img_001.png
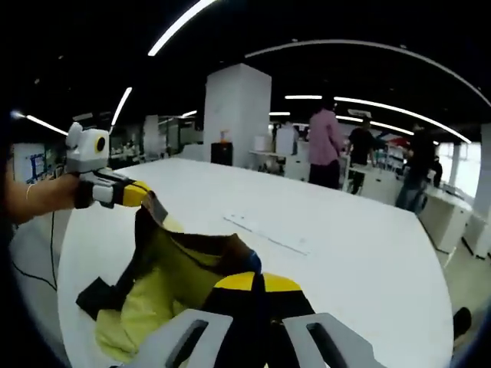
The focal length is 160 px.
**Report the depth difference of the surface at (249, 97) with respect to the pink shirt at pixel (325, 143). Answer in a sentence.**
With the pink shirt at pixel (325, 143) set to zero depth, the surface at (249, 97) sits at 1.17m.

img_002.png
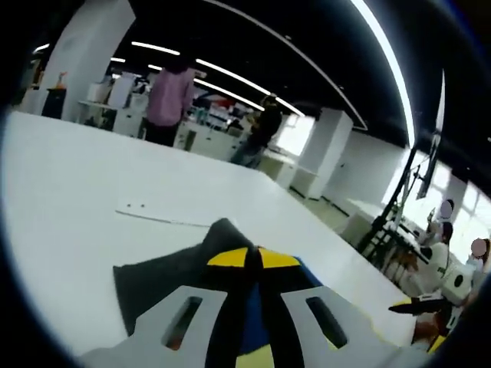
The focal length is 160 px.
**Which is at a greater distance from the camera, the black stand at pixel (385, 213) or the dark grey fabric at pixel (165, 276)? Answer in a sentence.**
Comparing the black stand at pixel (385, 213) with the dark grey fabric at pixel (165, 276), the object at greater depth is the black stand.

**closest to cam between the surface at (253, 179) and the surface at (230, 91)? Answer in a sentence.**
Comparing how far the surface at (253, 179) and the surface at (230, 91) are from the camera, the nearer is the surface at (253, 179).

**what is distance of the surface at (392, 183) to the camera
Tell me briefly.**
The depth at the surface at (392, 183) is 3.18m.

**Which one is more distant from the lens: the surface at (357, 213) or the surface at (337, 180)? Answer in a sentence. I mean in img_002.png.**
Of the pair the surface at (357, 213) and the surface at (337, 180), the one farther out is the surface at (337, 180).

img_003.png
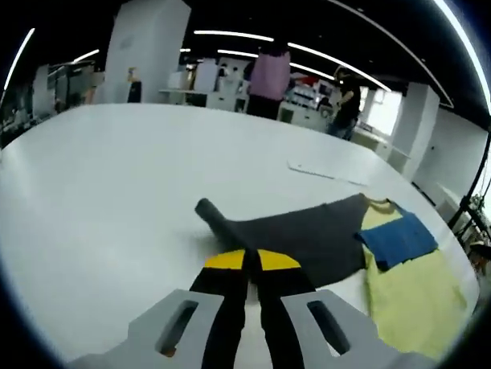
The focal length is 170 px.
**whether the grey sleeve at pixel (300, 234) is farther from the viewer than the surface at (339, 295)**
Yes

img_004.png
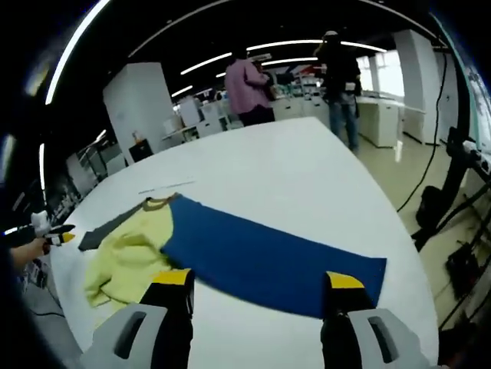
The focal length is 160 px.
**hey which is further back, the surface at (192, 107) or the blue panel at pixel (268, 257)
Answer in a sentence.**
Depth comparison of the surface at (192, 107) and the blue panel at pixel (268, 257): the farther is the surface at (192, 107).

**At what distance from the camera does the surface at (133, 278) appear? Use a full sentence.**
The distance from the camera to the surface at (133, 278) comes out to 0.21m.

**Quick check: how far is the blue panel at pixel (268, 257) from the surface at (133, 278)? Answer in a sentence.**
The direct distance between the blue panel at pixel (268, 257) and the surface at (133, 278) works out to 0.25m.

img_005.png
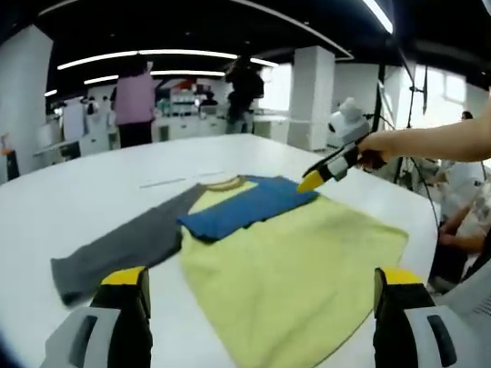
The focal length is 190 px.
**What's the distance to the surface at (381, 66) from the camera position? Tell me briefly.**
From the lens, the surface at (381, 66) is about 0.62m away.

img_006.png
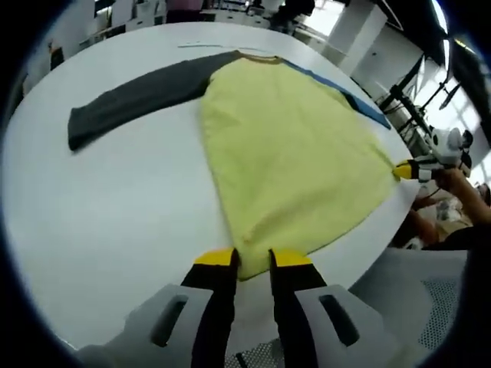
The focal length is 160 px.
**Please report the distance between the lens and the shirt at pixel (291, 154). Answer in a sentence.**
From the viewpoint of this photo, the shirt at pixel (291, 154) is 0.19m away.

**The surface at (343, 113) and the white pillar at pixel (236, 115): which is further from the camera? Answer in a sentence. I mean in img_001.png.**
Of the surface at (343, 113) and the white pillar at pixel (236, 115), the camera is farther from the surface at (343, 113).

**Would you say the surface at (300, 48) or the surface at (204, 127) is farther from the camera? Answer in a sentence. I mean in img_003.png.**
Between the surface at (204, 127) and the surface at (300, 48), the one that lies farther from the camera is the surface at (300, 48).

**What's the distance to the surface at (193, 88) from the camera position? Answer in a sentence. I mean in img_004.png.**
Relative to the camera, the surface at (193, 88) sits at a depth of 4.37m.

